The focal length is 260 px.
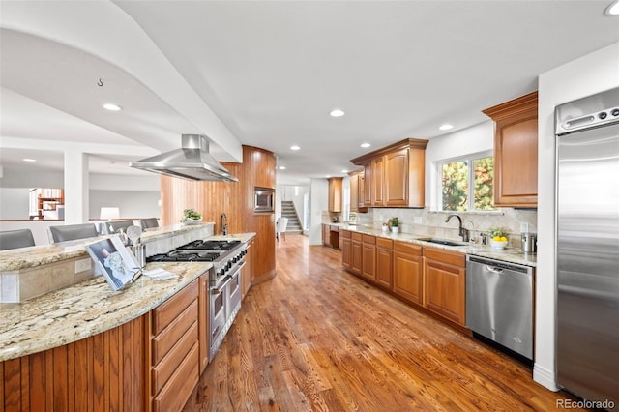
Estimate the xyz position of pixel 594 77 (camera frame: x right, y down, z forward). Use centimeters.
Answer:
(189, -85, 169)

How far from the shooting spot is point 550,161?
1.88 metres

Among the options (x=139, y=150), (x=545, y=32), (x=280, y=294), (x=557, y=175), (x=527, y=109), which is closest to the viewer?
(x=545, y=32)

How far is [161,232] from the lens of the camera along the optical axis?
2504mm

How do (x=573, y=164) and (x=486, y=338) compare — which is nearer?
(x=573, y=164)

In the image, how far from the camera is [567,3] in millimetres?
1294

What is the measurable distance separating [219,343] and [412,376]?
166 cm

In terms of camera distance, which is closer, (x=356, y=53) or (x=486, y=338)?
(x=356, y=53)

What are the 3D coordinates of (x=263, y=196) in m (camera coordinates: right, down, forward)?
(-0.84, -0.17, 4.64)

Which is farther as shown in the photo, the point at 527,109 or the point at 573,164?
the point at 527,109

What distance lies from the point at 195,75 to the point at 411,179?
316cm

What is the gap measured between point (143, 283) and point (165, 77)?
4.49 ft

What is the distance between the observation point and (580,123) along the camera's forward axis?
168 centimetres

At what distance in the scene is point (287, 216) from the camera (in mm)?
12703

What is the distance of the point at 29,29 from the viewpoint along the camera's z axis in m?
1.04

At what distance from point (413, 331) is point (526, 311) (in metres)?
1.03

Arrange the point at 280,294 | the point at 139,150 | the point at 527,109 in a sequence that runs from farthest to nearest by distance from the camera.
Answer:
1. the point at 139,150
2. the point at 280,294
3. the point at 527,109

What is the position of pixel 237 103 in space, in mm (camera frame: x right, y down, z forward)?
(-720, -1019, 2547)

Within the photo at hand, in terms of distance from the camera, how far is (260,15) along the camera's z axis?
1361mm

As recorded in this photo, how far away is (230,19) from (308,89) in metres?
0.95

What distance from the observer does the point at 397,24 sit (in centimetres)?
143

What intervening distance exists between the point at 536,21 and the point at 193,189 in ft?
13.7

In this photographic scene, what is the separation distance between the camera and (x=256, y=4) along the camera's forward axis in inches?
50.4
